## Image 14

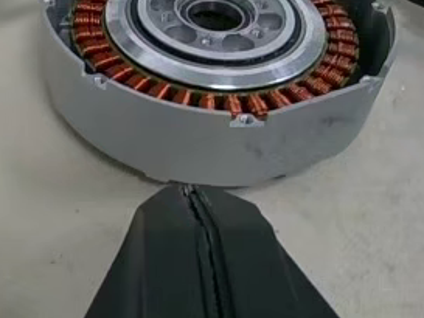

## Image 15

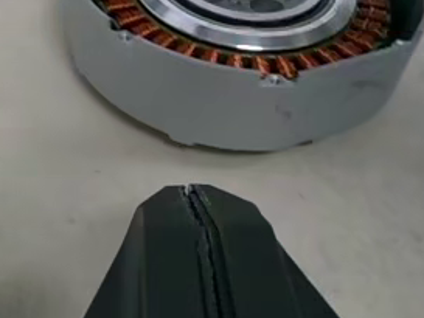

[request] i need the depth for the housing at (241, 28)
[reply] 148 mm
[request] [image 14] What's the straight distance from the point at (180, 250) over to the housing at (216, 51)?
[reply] 89 mm
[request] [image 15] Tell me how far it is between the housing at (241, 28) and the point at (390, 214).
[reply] 55 mm
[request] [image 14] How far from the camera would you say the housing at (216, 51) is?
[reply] 155 mm
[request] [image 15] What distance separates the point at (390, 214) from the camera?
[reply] 146 mm
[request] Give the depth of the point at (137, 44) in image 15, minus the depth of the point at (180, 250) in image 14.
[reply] 57 mm
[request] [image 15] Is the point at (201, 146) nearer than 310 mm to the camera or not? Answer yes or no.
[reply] yes
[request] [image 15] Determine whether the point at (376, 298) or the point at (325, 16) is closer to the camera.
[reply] the point at (376, 298)
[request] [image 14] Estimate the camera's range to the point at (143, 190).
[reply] 151 mm
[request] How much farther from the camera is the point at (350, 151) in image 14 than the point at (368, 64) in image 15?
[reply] 33 mm
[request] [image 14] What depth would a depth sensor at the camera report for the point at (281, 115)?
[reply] 135 mm
